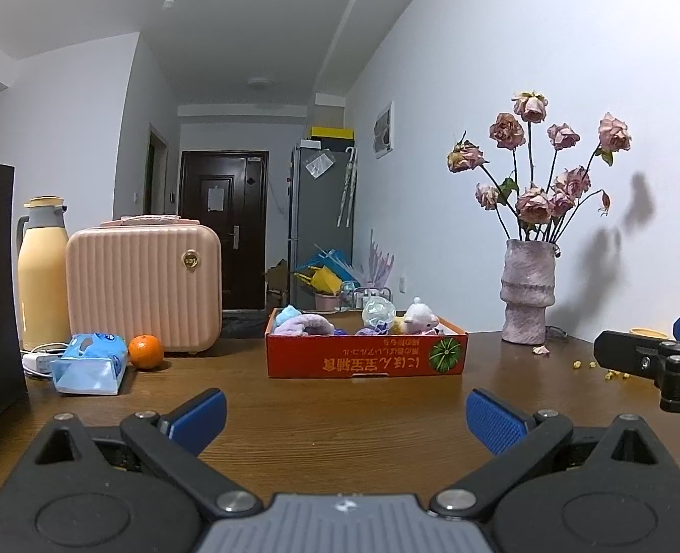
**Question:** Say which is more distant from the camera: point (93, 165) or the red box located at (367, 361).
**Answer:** point (93, 165)

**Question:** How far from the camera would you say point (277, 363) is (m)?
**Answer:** ~0.6 m

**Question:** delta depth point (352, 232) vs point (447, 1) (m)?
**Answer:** ~1.9 m

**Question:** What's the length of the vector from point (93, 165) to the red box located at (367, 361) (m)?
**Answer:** ~2.8 m

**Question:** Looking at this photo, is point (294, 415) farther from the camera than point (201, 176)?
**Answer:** no

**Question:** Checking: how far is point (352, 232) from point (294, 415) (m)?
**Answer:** ~3.0 m

